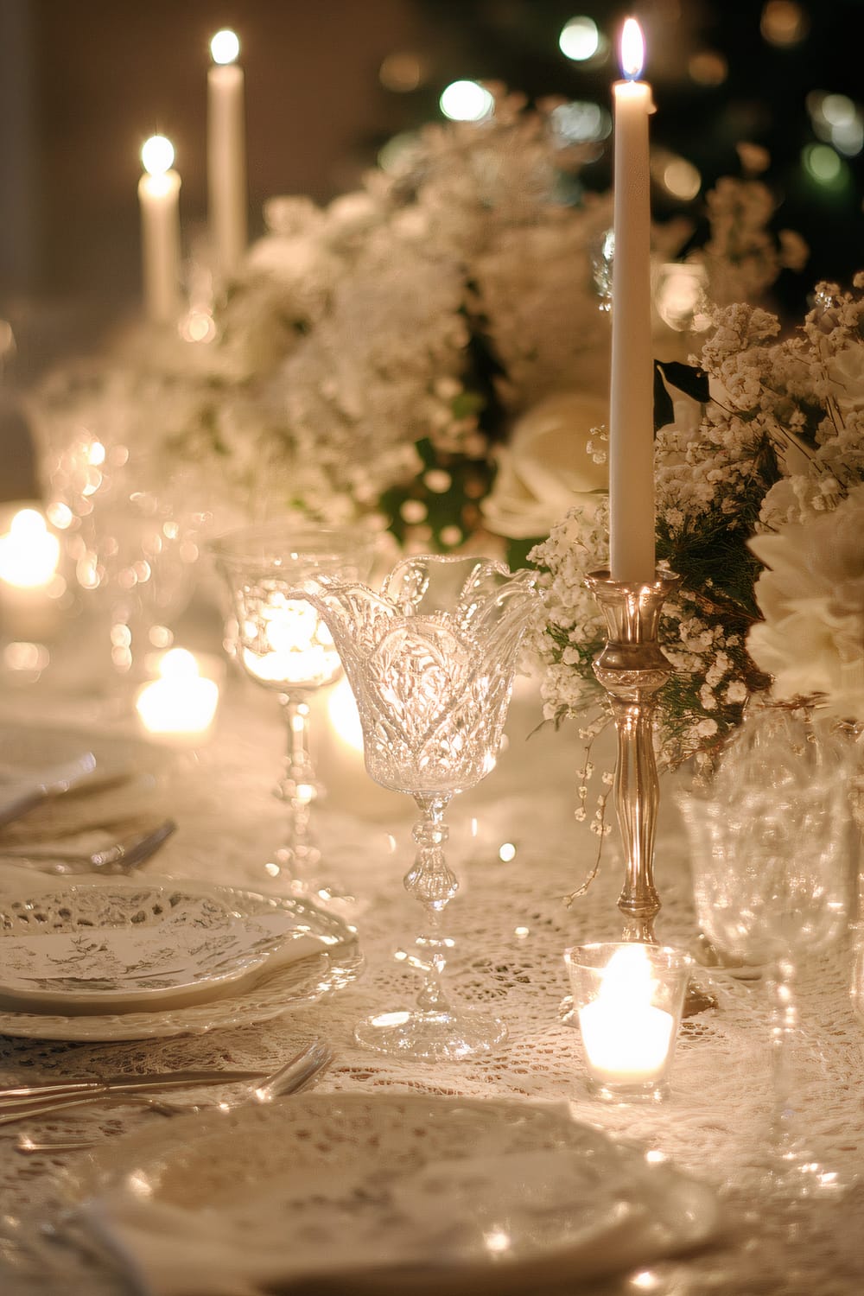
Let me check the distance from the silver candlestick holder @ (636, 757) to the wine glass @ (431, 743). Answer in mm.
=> 83 millimeters.
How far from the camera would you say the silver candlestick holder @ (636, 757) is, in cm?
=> 84.1 centimeters.
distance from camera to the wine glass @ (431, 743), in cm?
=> 87.4 centimeters.
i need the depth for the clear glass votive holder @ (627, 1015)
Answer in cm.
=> 79.4 centimeters.
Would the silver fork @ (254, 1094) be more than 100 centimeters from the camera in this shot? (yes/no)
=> No.
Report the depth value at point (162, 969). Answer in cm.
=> 85.7 centimeters.
